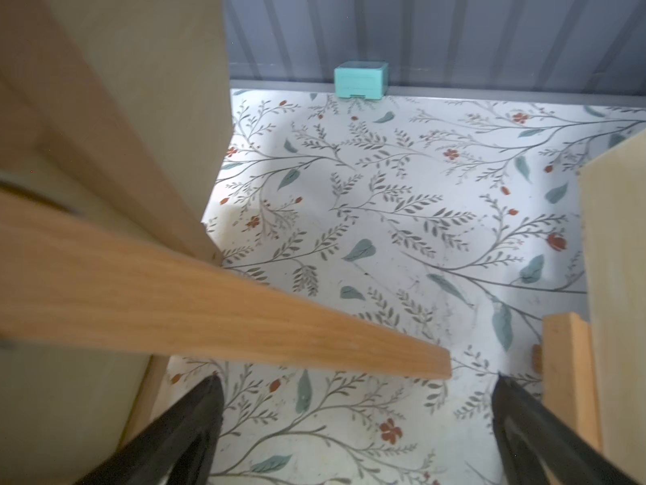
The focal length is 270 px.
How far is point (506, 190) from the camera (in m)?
0.26
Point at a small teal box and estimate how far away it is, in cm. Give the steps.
Position in the image: (361, 76)
Edge pixels: (334, 80), (387, 80)
Apparent span = 387 − 334 = 53 px
Physical span ≈ 6.3 cm
Distance = focal length × physical span / apparent span = 270 × 6.3 / 53 = 32.1 cm
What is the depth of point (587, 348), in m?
0.15
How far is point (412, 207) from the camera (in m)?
0.26
